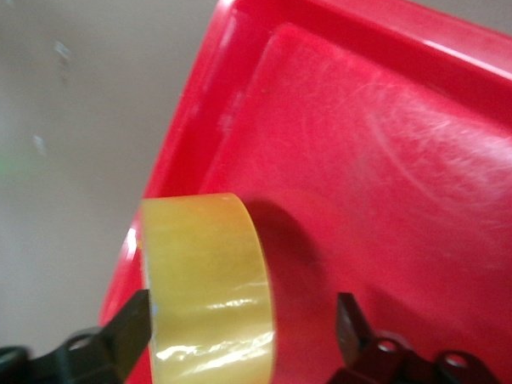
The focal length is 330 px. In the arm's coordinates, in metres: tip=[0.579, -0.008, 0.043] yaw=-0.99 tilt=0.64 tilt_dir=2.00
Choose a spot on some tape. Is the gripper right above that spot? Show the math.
Tape: pixel (209, 273)
Spot straight below the gripper: (247, 301)
Gap right in the picture ≈ -0.005 m
Gap up in the picture ≈ 0.018 m
Picture right, in the arm's axes = (cos(yaw), sin(yaw)) = (cos(-0.99), sin(-0.99)) = (0.549, -0.836)
Picture up, in the arm's axes = (-sin(yaw), cos(yaw)) = (0.836, 0.549)
Move = gap right · picture right + gap up · picture up = -0.005 · (0.549, -0.836) + 0.018 · (0.836, 0.549) = (0.012, 0.014) m
Target = tip + move = (0.579, -0.008) + (0.012, 0.014) = (0.591, 0.006) m
Distance to move = √(0.012² + 0.014²) = 0.018 m
Lined up (within 0.02 m)? 0.018 < 0.02, so yes
